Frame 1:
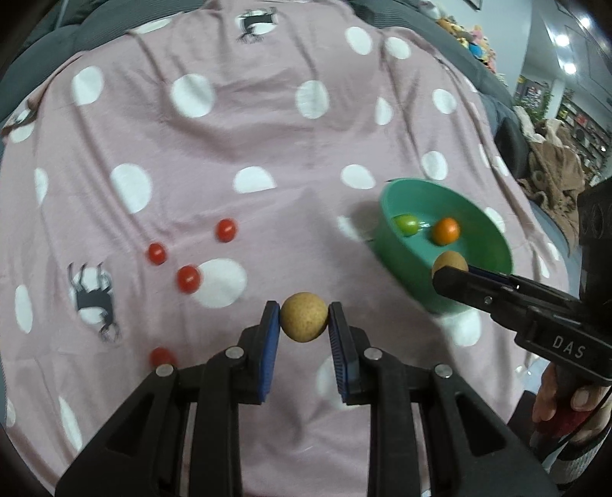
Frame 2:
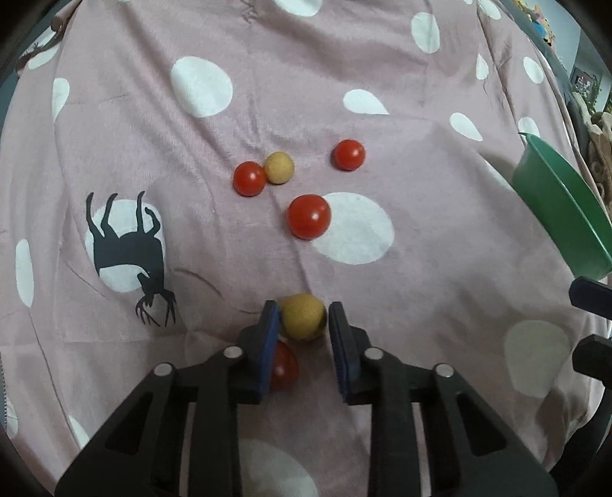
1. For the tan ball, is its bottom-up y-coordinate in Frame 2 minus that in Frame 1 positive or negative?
positive
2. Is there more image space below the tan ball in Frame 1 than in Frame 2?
no
